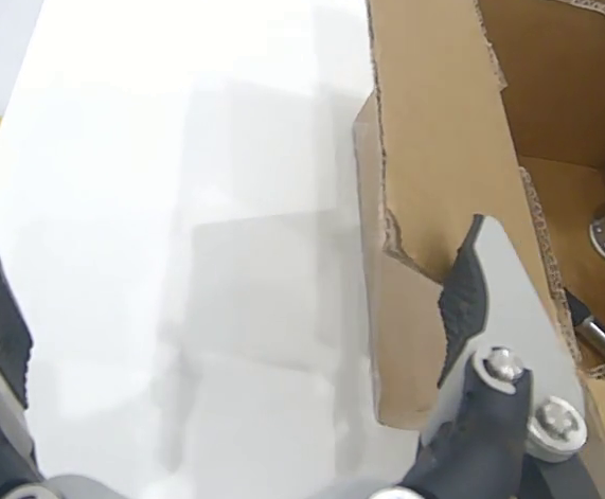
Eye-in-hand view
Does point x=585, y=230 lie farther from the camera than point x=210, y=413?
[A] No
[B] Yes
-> [B]
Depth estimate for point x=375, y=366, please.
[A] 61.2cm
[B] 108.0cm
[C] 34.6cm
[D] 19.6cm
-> [C]
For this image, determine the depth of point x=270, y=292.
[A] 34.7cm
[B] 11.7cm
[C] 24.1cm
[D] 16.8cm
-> [A]
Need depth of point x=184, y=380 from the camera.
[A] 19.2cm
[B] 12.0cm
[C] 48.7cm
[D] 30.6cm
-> [D]
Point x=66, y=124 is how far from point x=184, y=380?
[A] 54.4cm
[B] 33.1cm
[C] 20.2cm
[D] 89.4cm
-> [C]
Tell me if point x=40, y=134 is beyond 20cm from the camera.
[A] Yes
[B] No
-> [A]
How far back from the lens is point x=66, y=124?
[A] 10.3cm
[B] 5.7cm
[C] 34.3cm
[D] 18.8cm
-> [C]
